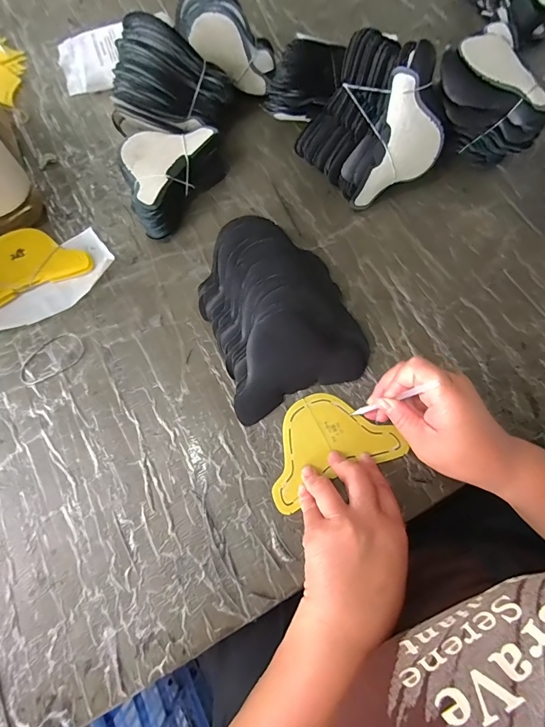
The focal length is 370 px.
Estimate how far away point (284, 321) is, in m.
0.365
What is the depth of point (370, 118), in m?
0.377
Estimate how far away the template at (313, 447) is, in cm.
36.8
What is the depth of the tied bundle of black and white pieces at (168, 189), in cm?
46.4
